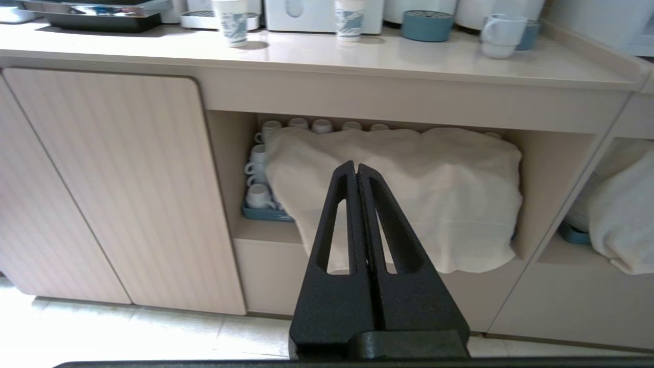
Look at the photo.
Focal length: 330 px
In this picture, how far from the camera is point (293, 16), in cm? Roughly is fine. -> Maybe 78cm.
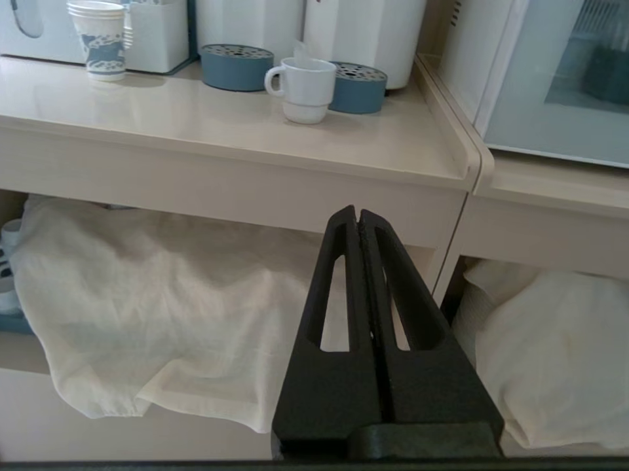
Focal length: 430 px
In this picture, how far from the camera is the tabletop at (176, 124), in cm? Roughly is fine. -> Maybe 53cm.
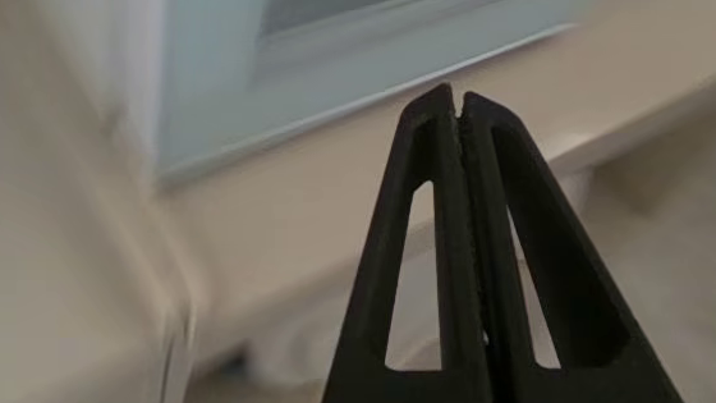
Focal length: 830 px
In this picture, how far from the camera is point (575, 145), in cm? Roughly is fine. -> Maybe 63cm.
